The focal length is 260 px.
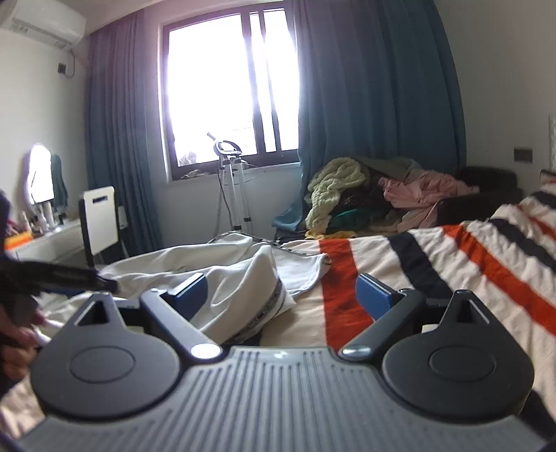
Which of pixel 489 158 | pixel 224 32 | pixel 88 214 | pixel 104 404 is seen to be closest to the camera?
pixel 104 404

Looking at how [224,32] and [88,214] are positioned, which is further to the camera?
[224,32]

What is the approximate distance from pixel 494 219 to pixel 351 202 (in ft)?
2.71

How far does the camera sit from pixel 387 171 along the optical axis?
60.06 inches

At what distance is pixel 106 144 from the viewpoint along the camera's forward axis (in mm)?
1750

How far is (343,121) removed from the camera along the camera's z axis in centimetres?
170.2

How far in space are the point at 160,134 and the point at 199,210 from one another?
0.69 m

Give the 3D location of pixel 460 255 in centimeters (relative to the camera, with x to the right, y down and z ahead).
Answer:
(47.4, 10.4, 57.1)

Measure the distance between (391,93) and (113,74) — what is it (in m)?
2.29

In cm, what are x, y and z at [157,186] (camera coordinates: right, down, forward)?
(-100.3, -24.3, 188.9)

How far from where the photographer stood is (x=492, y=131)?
135.0cm

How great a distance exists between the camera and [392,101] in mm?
1675

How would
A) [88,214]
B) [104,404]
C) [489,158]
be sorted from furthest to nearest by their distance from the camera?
[489,158] → [88,214] → [104,404]

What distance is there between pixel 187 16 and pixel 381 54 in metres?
1.69

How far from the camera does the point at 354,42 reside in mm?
1584

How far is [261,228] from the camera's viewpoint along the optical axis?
191.5cm

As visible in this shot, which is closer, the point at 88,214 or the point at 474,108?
the point at 88,214

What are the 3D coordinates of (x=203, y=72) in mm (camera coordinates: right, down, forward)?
(-672, -1206, 1859)

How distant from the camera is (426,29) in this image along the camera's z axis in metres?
1.52

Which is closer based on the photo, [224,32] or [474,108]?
[474,108]

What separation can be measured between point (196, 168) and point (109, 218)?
2.688 feet

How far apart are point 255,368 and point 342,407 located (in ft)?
0.07

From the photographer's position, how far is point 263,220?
6.257 feet
